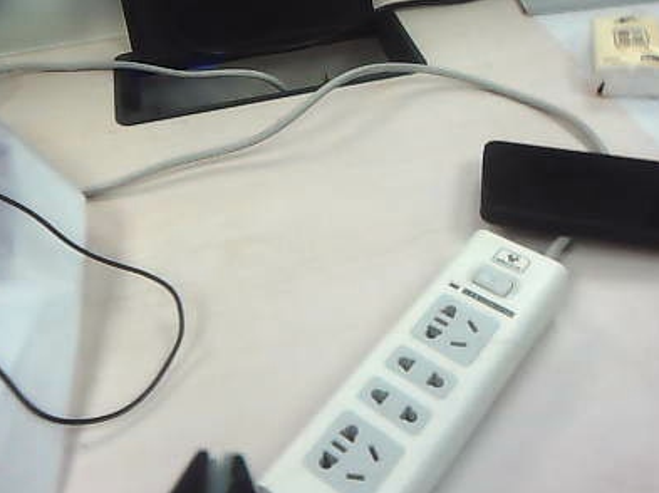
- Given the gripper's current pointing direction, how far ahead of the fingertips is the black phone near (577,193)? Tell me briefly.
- 34.7cm ahead.
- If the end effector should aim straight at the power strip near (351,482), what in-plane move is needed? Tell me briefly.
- Move the gripper 3.3cm right and 20.4cm down.
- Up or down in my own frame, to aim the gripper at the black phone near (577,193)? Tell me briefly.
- Move the gripper down.
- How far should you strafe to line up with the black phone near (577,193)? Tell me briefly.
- About 18.5cm right, I think.
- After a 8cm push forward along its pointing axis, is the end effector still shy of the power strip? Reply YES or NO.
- YES
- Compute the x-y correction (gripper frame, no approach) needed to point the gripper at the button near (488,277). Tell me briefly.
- Move 11.3cm right and 17.7cm down.
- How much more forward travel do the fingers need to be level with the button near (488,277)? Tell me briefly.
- 26.9cm more.
